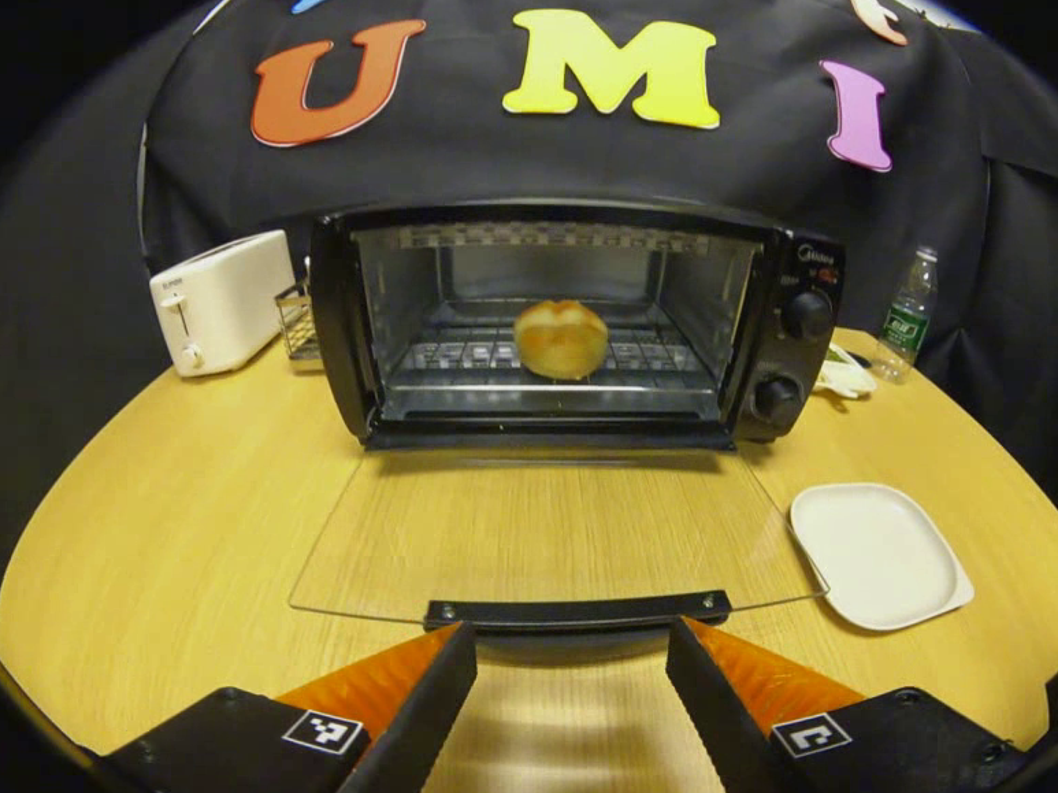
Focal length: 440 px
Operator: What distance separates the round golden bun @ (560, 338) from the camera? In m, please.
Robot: It's about 0.284 m away.
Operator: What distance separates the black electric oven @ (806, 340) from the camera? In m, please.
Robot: It's about 0.251 m away.
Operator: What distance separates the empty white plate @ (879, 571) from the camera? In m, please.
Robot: It's about 0.231 m away.
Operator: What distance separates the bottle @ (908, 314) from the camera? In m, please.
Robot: It's about 0.396 m away.
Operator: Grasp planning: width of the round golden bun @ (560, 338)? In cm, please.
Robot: The round golden bun @ (560, 338): about 6.4 cm.
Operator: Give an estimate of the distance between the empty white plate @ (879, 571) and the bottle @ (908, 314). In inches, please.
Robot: That's roughly 14.7 in.
